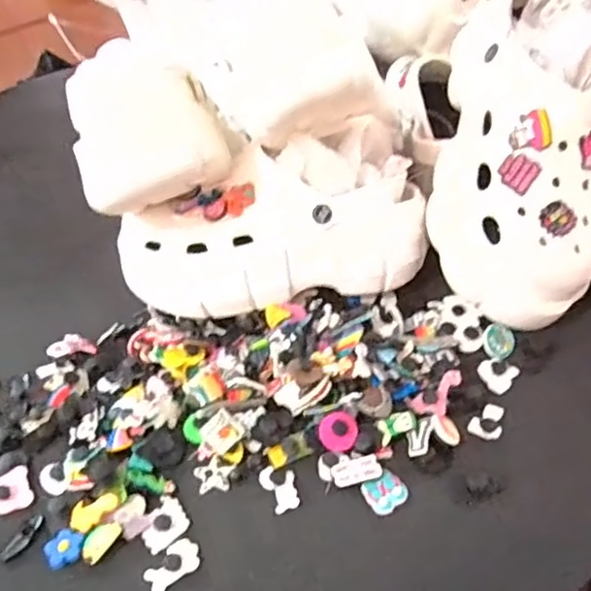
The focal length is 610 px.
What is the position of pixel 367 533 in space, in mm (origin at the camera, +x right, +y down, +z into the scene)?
(47, 154, 382)

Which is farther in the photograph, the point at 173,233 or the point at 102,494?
the point at 173,233

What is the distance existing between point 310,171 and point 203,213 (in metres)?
0.088

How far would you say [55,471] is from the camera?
0.417m

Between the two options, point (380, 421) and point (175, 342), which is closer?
point (380, 421)

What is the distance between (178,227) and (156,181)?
2.21 inches

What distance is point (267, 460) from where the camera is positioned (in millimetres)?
407

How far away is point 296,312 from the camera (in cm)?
49.1

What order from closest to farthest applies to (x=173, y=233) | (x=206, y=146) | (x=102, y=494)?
(x=102, y=494), (x=206, y=146), (x=173, y=233)

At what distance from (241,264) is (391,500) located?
209 millimetres

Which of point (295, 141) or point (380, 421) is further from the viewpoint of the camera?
point (295, 141)

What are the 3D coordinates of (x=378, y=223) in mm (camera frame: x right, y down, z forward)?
(66, -56, 486)

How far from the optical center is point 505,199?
436 millimetres

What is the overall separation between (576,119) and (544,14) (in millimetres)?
88

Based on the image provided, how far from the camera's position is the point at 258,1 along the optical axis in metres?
0.807

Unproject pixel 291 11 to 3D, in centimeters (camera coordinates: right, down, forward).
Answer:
(-0.4, -35.3, 79.1)

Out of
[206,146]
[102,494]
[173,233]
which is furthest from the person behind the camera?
[173,233]

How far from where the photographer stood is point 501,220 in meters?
0.435

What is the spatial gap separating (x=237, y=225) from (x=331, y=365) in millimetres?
131

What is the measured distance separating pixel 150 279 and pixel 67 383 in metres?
0.103

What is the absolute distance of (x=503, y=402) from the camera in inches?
16.81

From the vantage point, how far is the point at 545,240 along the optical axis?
0.426 m

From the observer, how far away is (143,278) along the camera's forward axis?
0.497m
